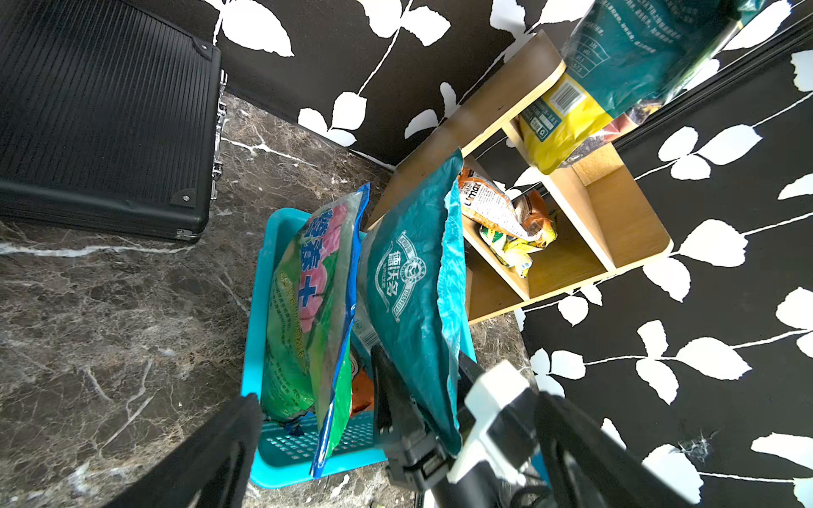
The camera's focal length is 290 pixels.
### how far do I still have to push forward to be even with the turquoise basket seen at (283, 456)
[a] 8.8 centimeters
[b] 6.3 centimeters
[a]

### how much left or right till im lined up with the turquoise basket
[a] right: 10.5 centimeters
[b] left: 10.5 centimeters
[b]

### From what the wrist cam shows, up or down to be dead-on the turquoise basket?
[a] down
[b] up
[a]

